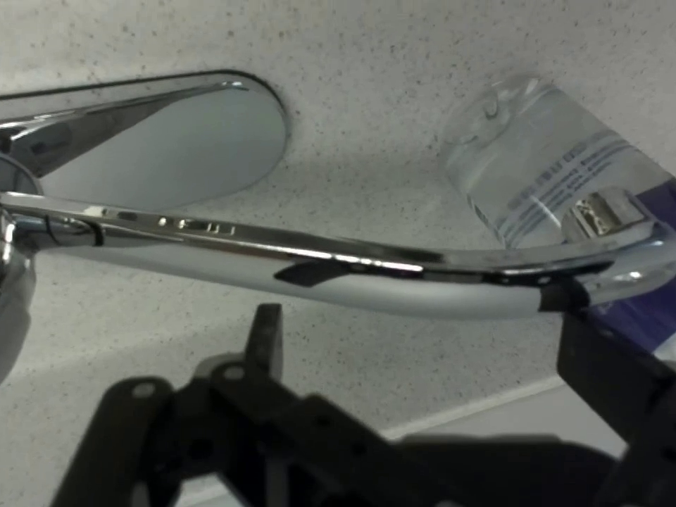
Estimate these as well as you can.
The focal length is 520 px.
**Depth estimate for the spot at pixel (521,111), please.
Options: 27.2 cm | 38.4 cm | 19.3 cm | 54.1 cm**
27.2 cm

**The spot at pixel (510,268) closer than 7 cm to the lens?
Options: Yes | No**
No

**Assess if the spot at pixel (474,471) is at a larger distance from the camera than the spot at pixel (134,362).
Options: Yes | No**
No

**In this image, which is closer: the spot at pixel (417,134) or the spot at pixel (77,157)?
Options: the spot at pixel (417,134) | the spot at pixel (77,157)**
the spot at pixel (77,157)

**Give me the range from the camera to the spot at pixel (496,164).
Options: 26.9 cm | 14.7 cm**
26.9 cm

